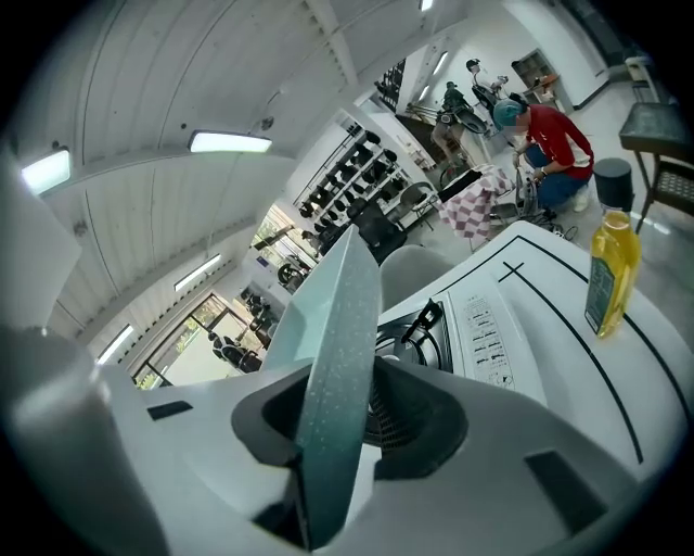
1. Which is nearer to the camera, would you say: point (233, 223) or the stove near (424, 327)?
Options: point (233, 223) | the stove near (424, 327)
the stove near (424, 327)
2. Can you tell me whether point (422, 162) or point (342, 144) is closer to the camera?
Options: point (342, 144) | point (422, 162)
point (422, 162)
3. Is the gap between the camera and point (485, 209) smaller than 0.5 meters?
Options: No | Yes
No
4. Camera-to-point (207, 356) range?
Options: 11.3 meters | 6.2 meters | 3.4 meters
3.4 meters
